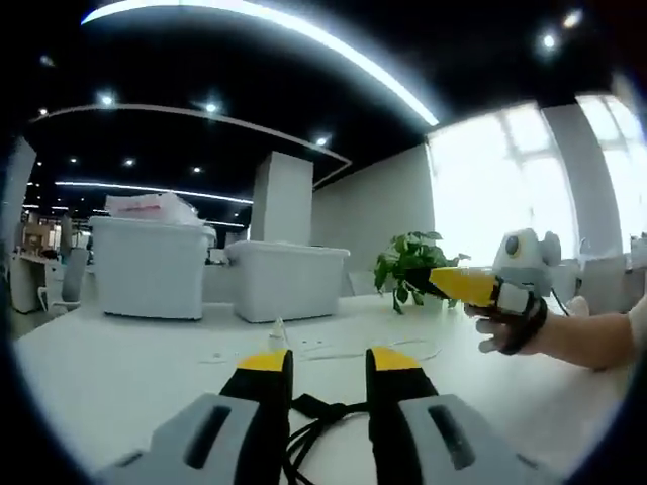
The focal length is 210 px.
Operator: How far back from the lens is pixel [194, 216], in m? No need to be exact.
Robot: Pixel [194, 216] sits about 0.62m away.
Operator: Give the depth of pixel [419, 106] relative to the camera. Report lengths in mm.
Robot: It's about 1824mm away.
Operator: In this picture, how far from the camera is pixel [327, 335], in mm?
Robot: It's about 517mm away.
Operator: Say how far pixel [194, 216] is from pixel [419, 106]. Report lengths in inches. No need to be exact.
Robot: It's about 93in.
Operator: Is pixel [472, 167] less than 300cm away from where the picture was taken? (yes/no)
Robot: Yes
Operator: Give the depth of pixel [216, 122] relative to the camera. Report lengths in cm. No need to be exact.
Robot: Approximately 253cm.
